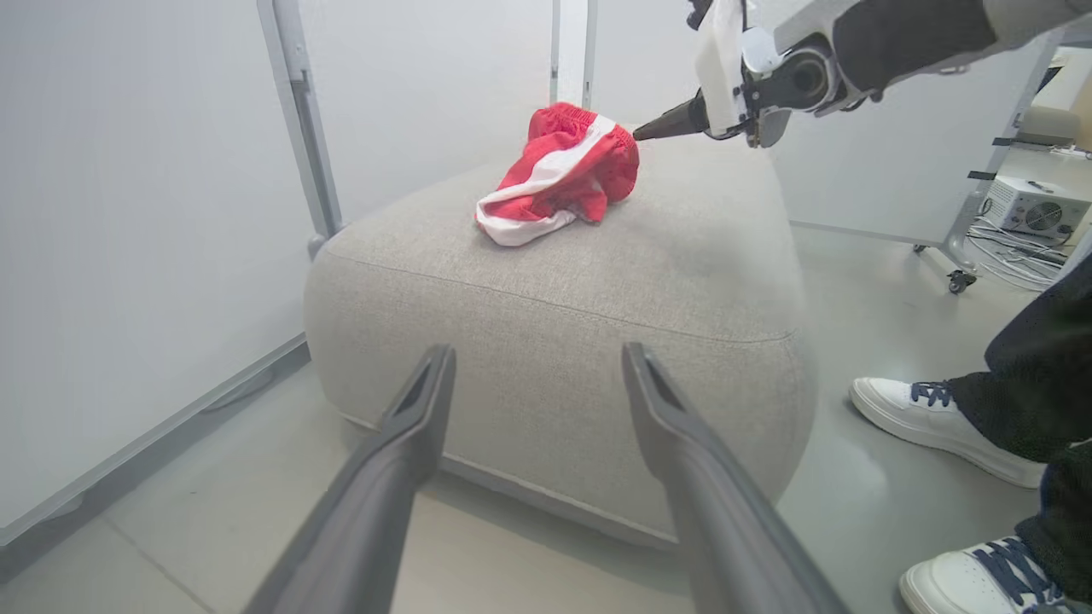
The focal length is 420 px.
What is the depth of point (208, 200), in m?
0.573
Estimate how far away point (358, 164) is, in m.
0.823
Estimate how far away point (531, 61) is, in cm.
144.0
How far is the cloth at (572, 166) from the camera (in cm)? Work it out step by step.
Physical span: about 15.4 cm
Edges: (525, 242), (604, 117)
Span in the image = sqrt((604 - 525)^2 + (242 - 117)^2) = 148 px
Depth = focal length * physical span / span in the image = 420 * 15.4 / 148 = 43.7 cm
